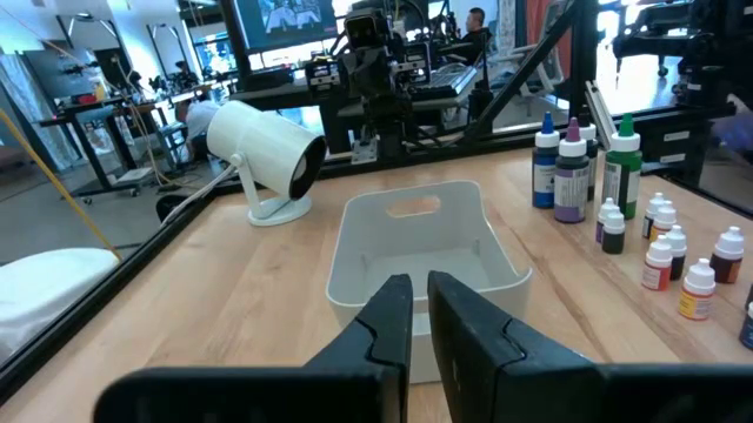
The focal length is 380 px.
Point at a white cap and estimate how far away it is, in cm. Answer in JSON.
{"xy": [699, 277], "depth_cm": 27.8}
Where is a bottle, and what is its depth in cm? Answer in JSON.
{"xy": [624, 162], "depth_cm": 40.3}
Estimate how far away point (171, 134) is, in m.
3.585
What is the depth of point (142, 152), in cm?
373.9
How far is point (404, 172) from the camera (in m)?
0.716
